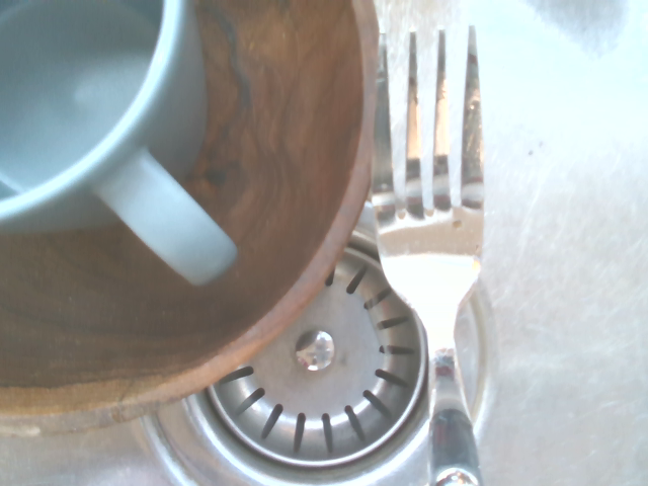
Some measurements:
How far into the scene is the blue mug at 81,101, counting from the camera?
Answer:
Close to 0.183 m.
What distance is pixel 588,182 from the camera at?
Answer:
0.208 m from the camera.
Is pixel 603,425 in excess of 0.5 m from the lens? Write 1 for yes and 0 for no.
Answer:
0
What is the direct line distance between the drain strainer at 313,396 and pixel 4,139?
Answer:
Close to 0.121 m.
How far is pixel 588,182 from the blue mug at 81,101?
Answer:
Estimated: 0.164 m.
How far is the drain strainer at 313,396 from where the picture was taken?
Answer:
Approximately 0.196 m.
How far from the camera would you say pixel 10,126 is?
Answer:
0.181 m or so.
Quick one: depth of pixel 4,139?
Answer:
Somewhere near 0.180 m.
